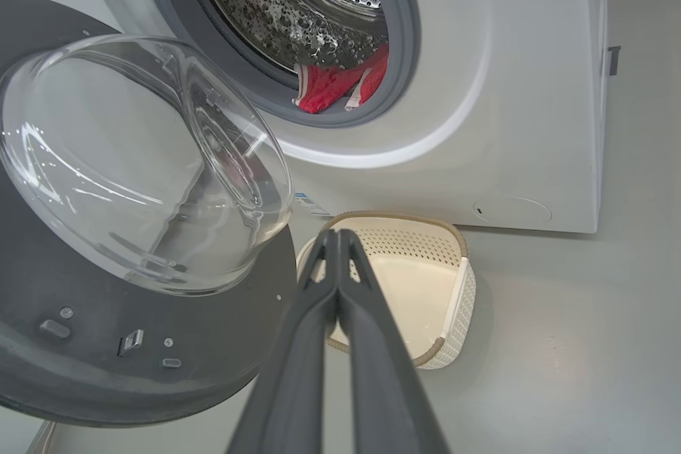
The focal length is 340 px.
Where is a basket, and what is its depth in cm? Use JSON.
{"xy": [414, 244], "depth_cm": 58.3}
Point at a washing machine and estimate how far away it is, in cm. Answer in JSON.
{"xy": [468, 146], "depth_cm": 39.0}
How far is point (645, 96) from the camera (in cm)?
54.8
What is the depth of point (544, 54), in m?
0.27
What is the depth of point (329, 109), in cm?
47.3
